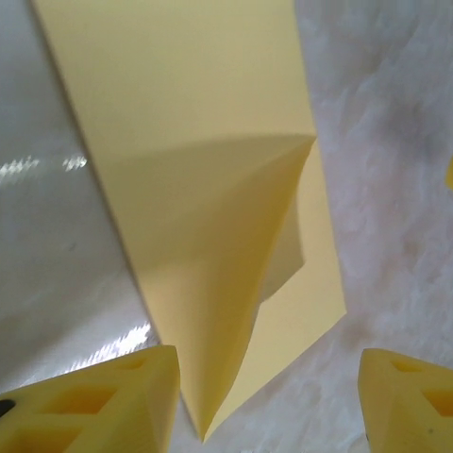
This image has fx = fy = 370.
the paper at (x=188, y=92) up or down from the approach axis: up
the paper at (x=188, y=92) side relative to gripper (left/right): left
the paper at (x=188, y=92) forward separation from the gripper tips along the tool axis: 5.8 cm
